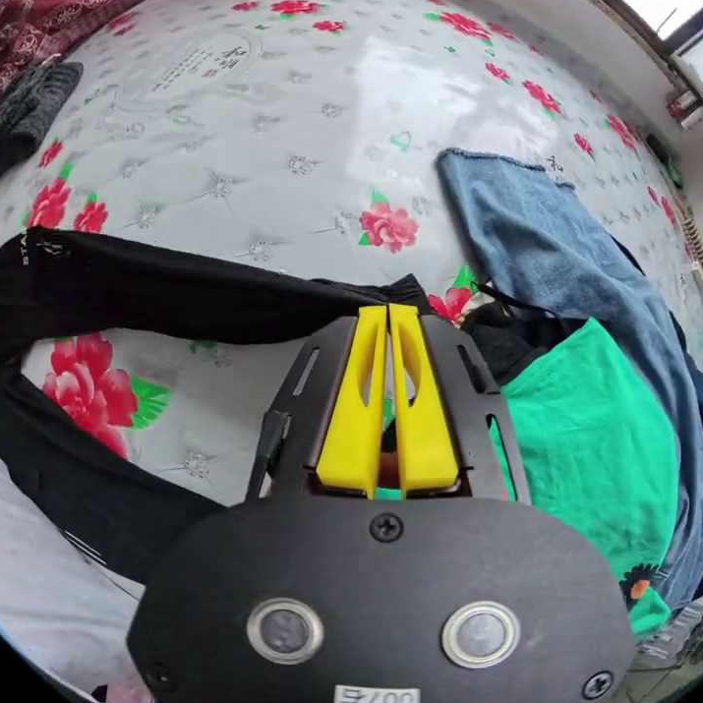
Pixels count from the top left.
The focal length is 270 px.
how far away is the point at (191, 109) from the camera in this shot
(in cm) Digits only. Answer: 35.3
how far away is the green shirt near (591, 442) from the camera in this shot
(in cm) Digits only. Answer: 22.2
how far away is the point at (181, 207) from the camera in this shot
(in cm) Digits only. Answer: 34.9
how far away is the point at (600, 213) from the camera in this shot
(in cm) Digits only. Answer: 47.5
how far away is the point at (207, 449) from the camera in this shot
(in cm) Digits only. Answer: 34.0
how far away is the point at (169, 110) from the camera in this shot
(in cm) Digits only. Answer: 34.6
